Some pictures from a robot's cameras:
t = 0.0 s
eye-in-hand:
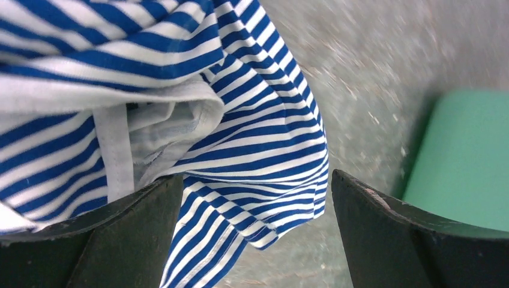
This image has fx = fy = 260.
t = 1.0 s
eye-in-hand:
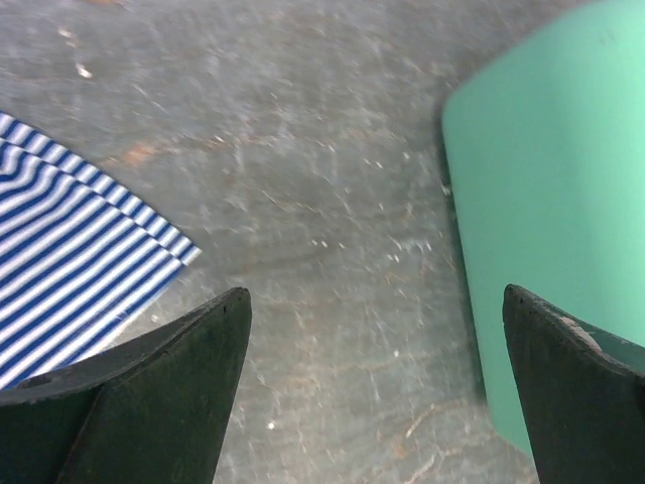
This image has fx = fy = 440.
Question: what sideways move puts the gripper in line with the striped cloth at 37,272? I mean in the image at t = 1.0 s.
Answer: 193 mm left, more or less.

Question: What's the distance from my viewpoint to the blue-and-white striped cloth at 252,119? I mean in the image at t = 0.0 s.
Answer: I'd estimate 159 mm.

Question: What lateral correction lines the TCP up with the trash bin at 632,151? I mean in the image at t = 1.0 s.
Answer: Maybe 128 mm right.

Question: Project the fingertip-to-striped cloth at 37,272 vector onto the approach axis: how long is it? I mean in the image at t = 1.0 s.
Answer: Estimated 64 mm.

